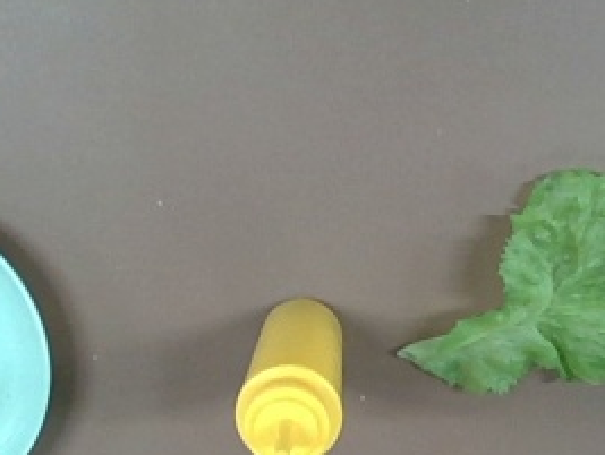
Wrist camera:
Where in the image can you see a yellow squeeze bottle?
(291, 383)

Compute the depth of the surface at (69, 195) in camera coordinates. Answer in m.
0.510

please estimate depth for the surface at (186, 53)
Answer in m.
0.493

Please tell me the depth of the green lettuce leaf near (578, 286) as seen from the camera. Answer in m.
0.495

